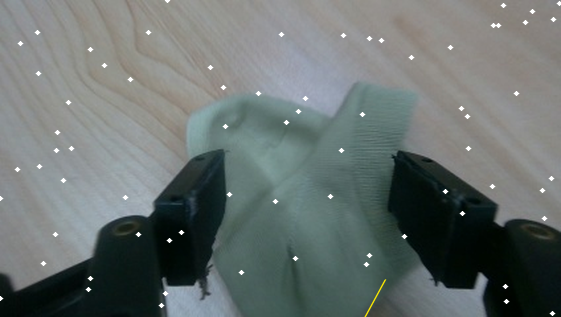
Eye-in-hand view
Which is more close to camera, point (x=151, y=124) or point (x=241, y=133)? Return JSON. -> {"estimate": "point (x=241, y=133)"}
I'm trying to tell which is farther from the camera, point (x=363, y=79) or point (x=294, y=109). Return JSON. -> {"estimate": "point (x=363, y=79)"}
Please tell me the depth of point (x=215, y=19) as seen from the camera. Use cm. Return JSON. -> {"estimate_cm": 14.4}
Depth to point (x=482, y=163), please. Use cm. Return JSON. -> {"estimate_cm": 12.2}
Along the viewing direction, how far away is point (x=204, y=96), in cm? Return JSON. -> {"estimate_cm": 13.2}
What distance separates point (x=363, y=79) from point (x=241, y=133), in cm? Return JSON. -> {"estimate_cm": 6.6}
